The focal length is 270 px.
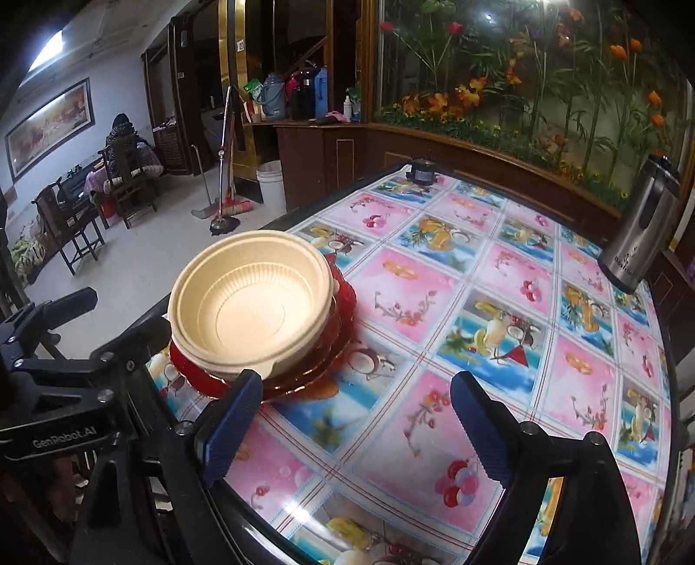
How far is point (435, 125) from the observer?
3.709 ft

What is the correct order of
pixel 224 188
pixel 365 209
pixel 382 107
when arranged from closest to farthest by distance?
pixel 365 209, pixel 382 107, pixel 224 188

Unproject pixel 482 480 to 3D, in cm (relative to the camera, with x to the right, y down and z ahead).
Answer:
(11.5, 16.3, 18.0)

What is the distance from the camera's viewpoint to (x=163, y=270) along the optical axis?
1542 millimetres

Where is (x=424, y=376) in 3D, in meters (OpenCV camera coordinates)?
(0.071, 0.079, 0.260)

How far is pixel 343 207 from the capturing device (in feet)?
1.651

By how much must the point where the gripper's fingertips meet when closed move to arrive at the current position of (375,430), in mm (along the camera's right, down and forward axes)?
(18, 82, 92)

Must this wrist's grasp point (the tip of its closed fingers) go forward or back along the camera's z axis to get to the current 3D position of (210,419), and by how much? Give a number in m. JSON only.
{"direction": "back", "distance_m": 0.055}

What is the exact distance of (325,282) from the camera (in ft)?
0.700

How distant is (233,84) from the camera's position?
1466mm

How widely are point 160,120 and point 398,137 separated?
434.7cm

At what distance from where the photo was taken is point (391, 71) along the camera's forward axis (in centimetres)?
107.7

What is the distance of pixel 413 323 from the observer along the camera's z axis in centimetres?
30.8

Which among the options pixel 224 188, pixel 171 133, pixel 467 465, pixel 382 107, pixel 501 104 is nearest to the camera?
pixel 467 465

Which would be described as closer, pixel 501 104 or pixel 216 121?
pixel 501 104

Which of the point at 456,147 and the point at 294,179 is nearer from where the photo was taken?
the point at 456,147

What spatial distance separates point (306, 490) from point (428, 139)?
1.462 meters

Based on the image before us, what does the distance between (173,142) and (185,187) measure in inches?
39.06

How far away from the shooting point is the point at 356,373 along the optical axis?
0.263 m

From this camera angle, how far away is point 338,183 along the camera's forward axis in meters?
1.582

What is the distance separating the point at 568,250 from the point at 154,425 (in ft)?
2.481

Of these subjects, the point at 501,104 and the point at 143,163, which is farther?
the point at 143,163

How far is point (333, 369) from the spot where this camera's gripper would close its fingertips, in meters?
0.143

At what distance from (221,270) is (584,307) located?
1.739 feet

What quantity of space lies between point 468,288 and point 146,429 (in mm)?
435

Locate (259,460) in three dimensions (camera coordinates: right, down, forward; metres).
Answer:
(-0.083, 0.140, 0.192)

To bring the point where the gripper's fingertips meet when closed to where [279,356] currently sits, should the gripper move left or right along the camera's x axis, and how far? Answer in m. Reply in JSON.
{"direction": "left", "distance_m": 0.054}
